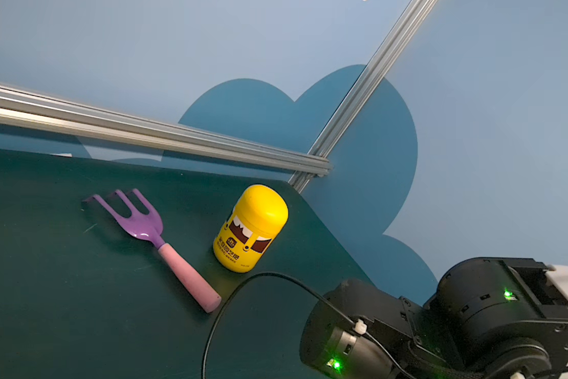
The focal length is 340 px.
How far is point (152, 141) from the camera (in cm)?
47.5
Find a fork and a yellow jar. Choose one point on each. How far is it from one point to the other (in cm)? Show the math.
Fork: pixel (143, 226), depth ~ 42.5 cm
Yellow jar: pixel (259, 215), depth ~ 44.8 cm
Difference across the image ~ 14.2 cm
Depth difference = 44.8 - 42.5 = 2.3 cm
Distance = sqrt(difference across the image**2 + depth difference**2) = sqrt(14.2**2 + 2.3**2) = 14.4 cm
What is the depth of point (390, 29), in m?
0.703
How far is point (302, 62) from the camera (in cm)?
62.1
